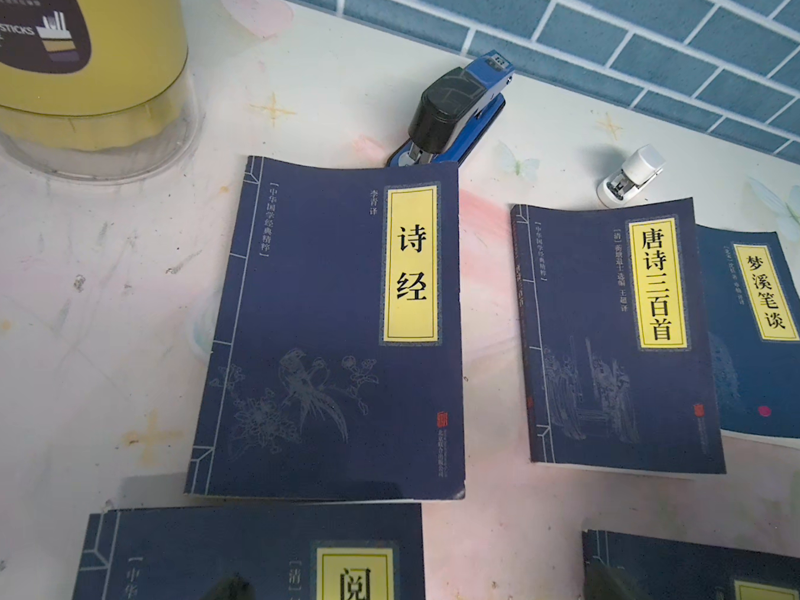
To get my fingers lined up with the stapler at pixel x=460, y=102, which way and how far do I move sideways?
The sideways correction needed to align the end effector with the stapler at pixel x=460, y=102 is 25 millimeters right.
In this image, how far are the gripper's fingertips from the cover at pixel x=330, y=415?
The cover at pixel x=330, y=415 sits 114 millimeters from the gripper's fingertips.
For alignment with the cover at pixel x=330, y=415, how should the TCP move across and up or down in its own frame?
The in-plane displacement from the gripper axis to the cover at pixel x=330, y=415 amounts to 44 millimeters left and 29 millimeters down.
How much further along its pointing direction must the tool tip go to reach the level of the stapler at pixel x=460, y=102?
Ignoring sideways offset, the stapler at pixel x=460, y=102 is ahead of the fingertips along the approach axis by 215 millimeters.
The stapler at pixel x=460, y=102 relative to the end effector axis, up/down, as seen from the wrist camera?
The gripper's vertical error to the stapler at pixel x=460, y=102, expressed in its own frame, is 104 millimeters up.
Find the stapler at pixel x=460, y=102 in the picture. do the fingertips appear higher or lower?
In the picture, the fingertips appear lower than the stapler at pixel x=460, y=102.
